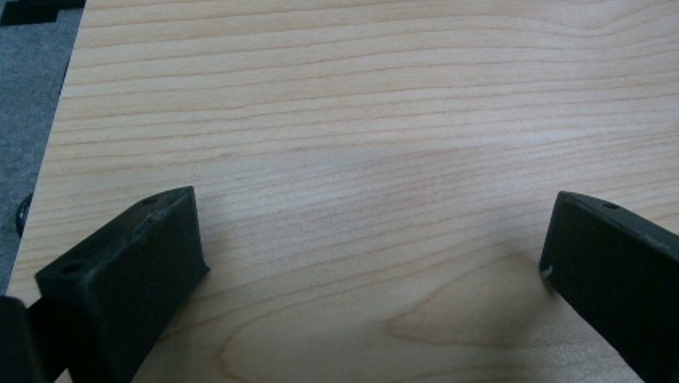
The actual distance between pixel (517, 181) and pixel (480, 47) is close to 0.058 meters.
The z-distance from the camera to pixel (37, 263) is 0.097 meters.
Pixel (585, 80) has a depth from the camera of 0.128 meters.
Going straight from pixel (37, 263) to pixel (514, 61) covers 0.170 meters.
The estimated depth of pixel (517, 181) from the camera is 0.110 meters.
